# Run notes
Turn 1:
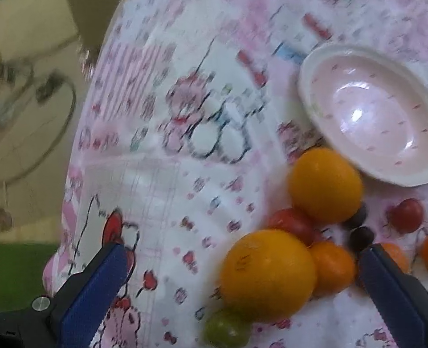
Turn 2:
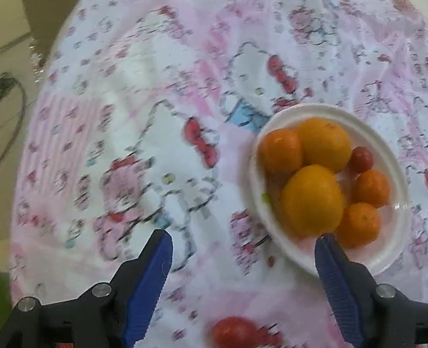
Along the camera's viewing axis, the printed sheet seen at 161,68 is 10 inches out.
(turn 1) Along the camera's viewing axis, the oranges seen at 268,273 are 6 inches out.
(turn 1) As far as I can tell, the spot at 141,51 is 12 inches from the camera.
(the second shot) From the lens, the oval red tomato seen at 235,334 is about 7 inches away.
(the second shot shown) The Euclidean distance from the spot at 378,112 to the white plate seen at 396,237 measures 7 inches.
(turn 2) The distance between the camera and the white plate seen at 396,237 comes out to 10 inches.
